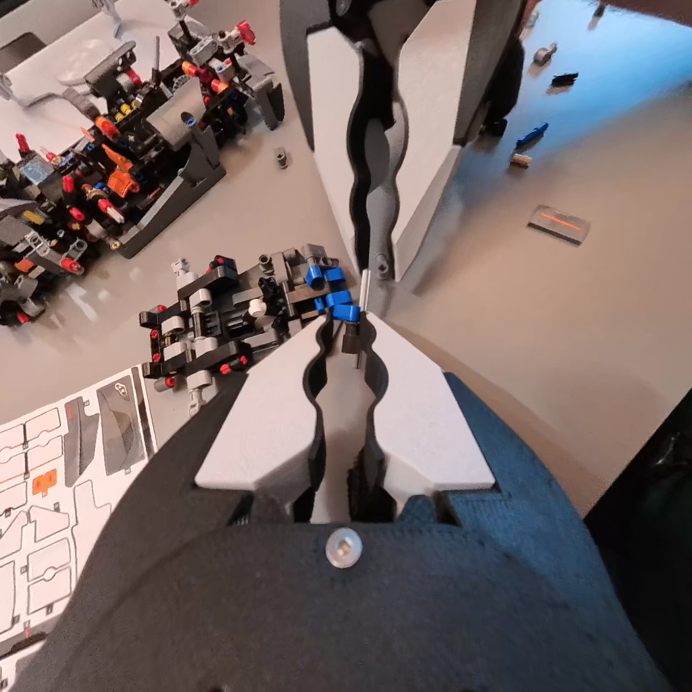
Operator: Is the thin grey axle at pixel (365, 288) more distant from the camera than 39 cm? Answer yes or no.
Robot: No
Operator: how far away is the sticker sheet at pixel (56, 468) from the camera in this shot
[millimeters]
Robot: 175 mm
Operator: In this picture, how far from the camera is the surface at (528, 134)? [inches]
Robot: 7.9 in
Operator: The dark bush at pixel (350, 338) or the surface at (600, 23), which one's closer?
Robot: The dark bush at pixel (350, 338)
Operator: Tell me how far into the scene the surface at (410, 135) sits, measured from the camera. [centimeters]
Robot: 11.8 cm
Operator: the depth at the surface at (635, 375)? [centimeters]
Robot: 15.2 cm
